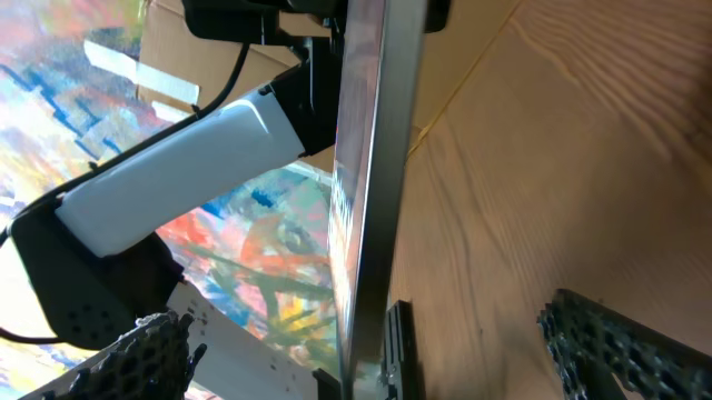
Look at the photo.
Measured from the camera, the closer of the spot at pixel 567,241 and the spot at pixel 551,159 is the spot at pixel 567,241.
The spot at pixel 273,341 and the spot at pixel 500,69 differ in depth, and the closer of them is the spot at pixel 500,69.
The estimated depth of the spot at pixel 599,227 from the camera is 33.1 cm.
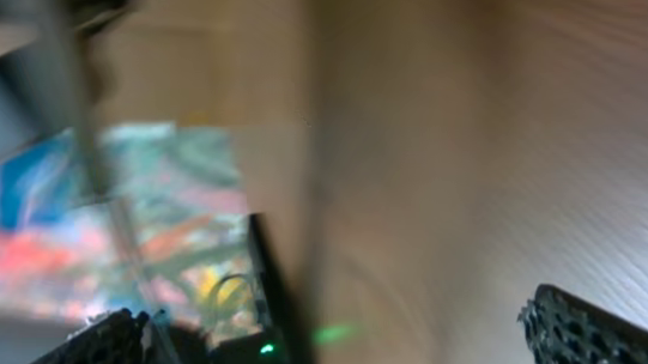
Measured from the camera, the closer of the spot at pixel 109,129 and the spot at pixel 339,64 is the spot at pixel 339,64.
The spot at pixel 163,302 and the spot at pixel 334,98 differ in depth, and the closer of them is the spot at pixel 334,98.
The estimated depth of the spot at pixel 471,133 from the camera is 16.9 cm.
